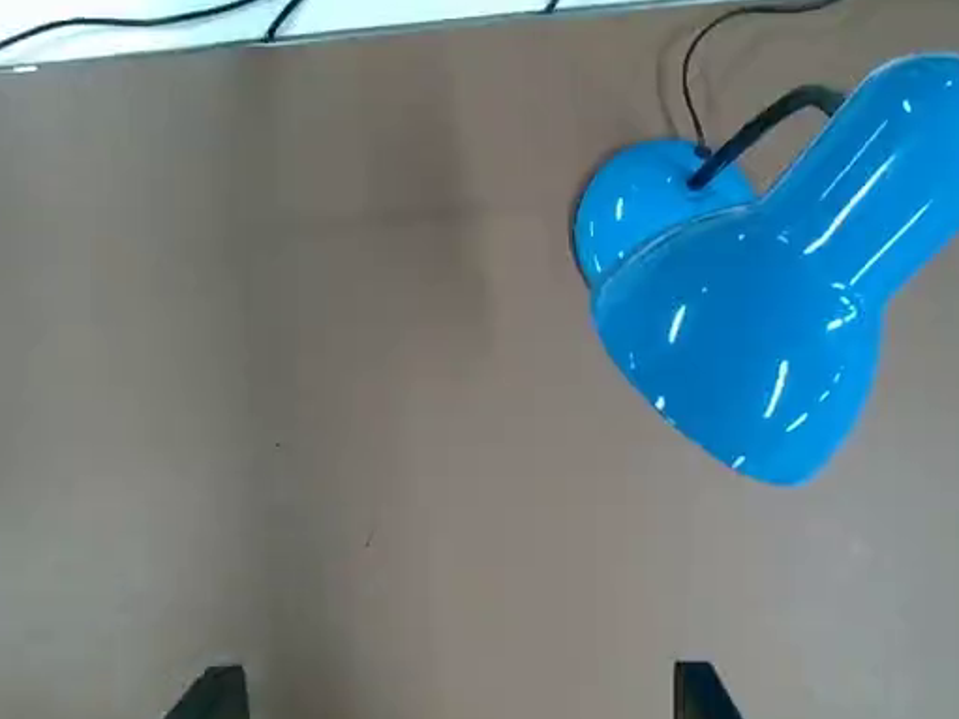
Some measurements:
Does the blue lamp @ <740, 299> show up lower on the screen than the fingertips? no
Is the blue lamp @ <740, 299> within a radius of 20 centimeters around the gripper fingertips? yes
